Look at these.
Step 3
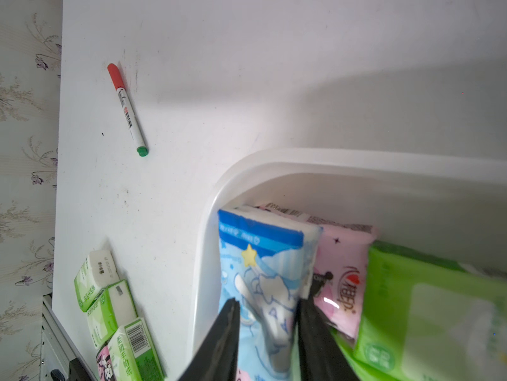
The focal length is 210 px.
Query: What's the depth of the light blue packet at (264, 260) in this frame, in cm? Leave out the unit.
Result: 8.4
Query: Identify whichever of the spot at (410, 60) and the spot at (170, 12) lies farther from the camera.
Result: spot at (170, 12)
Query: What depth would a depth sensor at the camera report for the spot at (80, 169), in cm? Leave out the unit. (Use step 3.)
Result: 37.7
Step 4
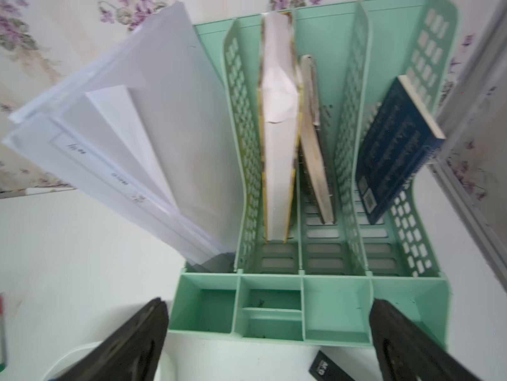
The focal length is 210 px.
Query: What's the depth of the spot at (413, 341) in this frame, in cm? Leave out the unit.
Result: 6.8
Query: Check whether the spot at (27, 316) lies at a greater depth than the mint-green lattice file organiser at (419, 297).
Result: yes
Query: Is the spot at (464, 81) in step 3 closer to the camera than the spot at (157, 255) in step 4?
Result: yes
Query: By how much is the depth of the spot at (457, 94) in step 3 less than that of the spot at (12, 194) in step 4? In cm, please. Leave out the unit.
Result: 49.9
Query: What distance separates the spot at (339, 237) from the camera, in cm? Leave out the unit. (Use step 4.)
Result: 36.2
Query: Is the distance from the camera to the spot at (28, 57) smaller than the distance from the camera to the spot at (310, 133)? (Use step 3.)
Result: no
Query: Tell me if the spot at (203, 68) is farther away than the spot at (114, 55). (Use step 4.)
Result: yes
